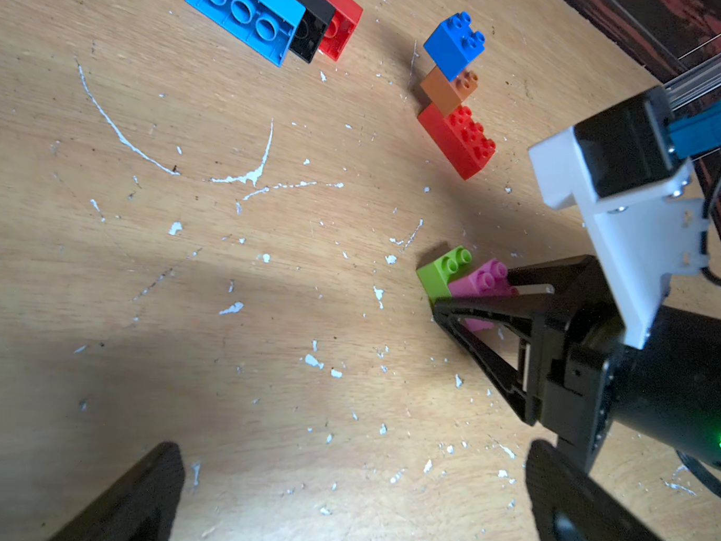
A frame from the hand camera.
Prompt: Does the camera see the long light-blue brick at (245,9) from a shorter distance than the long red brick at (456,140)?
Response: yes

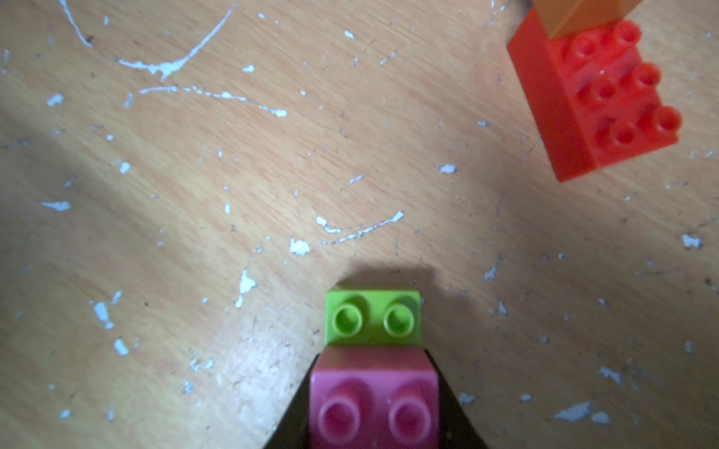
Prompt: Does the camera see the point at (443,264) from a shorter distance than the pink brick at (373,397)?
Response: no

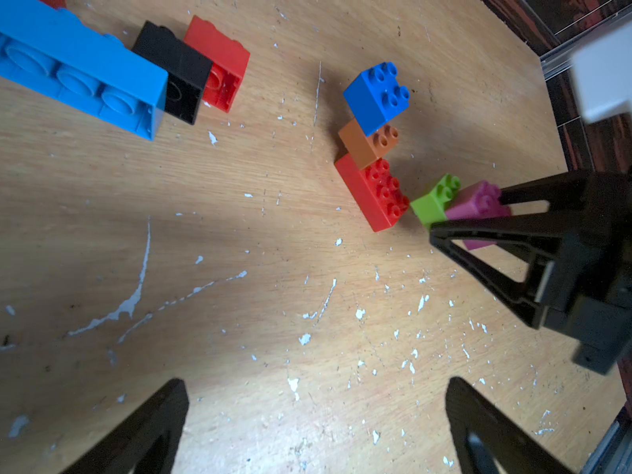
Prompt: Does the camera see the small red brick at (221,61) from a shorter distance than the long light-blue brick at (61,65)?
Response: no

